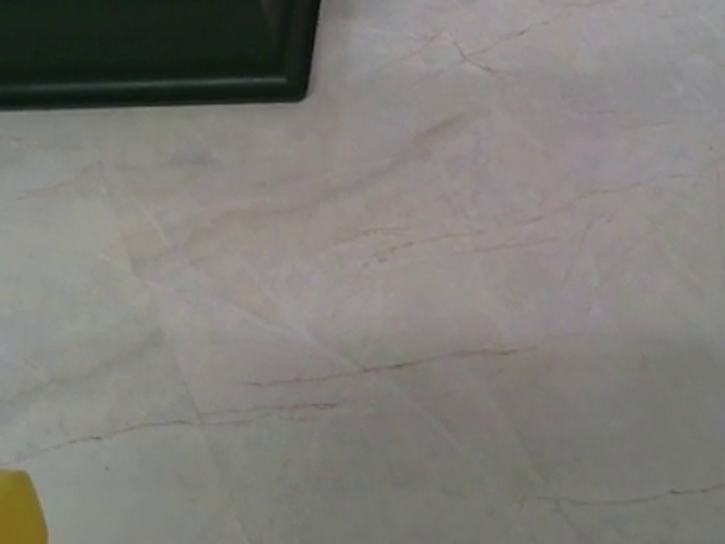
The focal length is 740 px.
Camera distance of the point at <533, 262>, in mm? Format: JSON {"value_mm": 172}
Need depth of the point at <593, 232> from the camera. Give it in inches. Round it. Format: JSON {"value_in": 7}
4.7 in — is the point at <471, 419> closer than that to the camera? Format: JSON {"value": false}
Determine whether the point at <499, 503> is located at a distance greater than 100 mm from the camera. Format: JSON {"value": true}
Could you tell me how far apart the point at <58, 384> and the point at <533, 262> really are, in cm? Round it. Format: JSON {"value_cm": 11}
